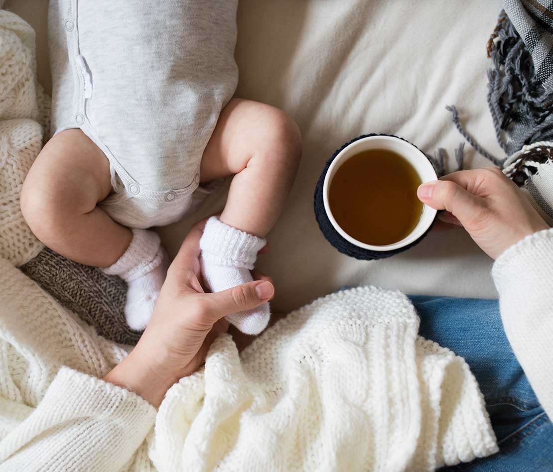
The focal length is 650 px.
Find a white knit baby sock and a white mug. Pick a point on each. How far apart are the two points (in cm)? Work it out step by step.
White knit baby sock: pixel (231, 269), depth ≈ 51.9 cm
White mug: pixel (411, 159), depth ≈ 49.4 cm
Difference in the image plane ≈ 16.1 cm
Depth difference = 51.9 - 49.4 = 2.5 cm
Straight-line distance = √(difference in the image plane² + depth difference²) = √(16.1² + 2.5²) = 16.3 cm
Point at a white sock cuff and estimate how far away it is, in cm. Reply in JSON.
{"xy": [229, 245], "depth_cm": 51.3}
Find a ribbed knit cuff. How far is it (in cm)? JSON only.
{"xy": [97, 400], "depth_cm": 48.8}
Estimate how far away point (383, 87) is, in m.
0.56
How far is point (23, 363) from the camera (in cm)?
50.9
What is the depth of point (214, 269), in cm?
52.4
